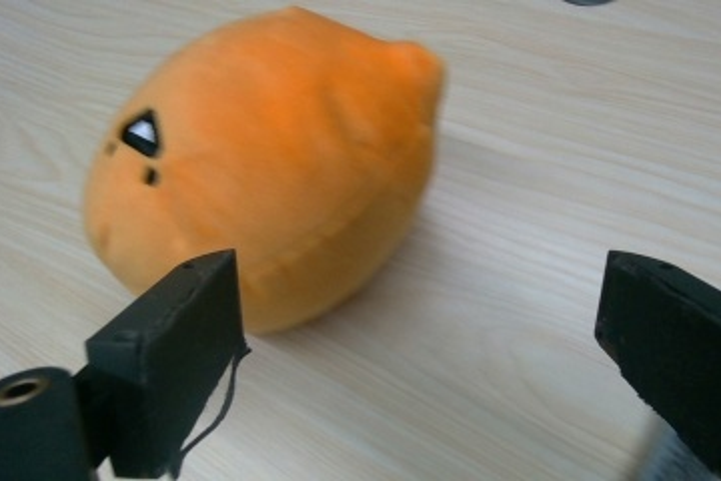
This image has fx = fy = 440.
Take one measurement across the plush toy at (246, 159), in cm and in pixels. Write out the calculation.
Physical size: about 11.0 cm
Opposite edges: (114, 116), (413, 214)
Apparent size = sqrt((413 - 114)^2 + (214 - 116)^2) = 315 px
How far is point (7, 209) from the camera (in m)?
0.269
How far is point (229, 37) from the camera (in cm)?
14.6
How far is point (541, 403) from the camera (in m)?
0.179
